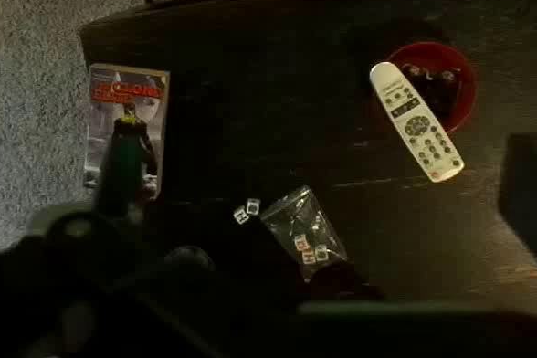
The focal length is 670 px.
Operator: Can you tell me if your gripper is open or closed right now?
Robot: The gripper is too dark and blurry in this view for me to tell whether it is open or closed.
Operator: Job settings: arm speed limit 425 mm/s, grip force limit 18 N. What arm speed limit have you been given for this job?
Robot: My arm speed limit for this job is 425 mm/s.
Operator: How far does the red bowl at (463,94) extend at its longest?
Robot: roughly 10.6 centimeters
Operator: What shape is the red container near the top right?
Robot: Round, like a bowl
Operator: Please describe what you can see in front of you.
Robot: I'm looking down at a dark wooden surface in dim light, with grey carpet showing at the left. On it are a book or case with a picture cover, a white remote resting against a red bowl, and a clear plastic bag with small white cubes in and beside it. Dark, blurry shapes cover much of the lower part of the view.
